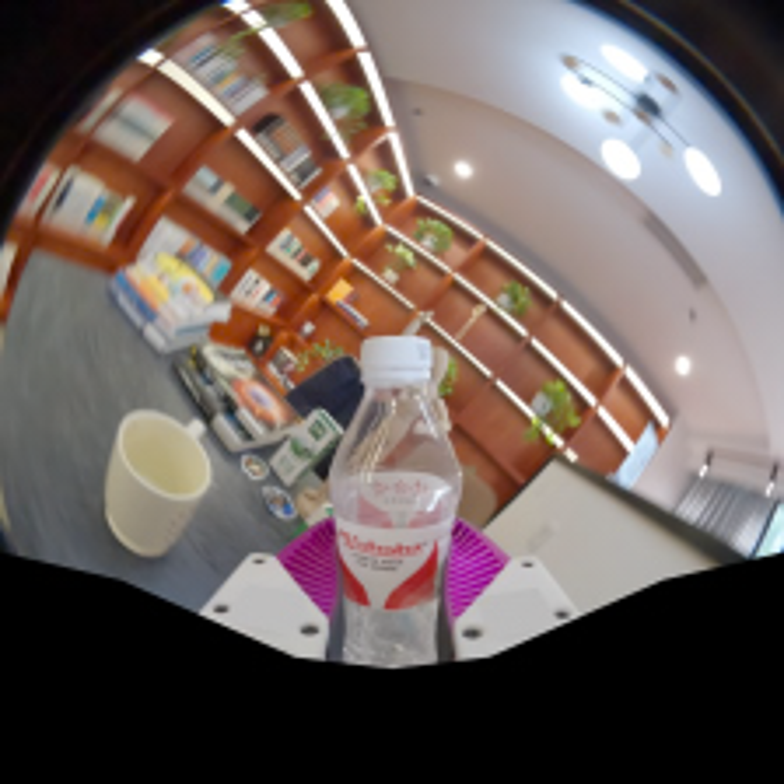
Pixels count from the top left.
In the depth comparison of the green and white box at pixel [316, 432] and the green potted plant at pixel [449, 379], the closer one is the green and white box.
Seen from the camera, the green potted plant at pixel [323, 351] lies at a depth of 98 inches.
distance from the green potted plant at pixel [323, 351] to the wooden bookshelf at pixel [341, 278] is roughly 27 inches
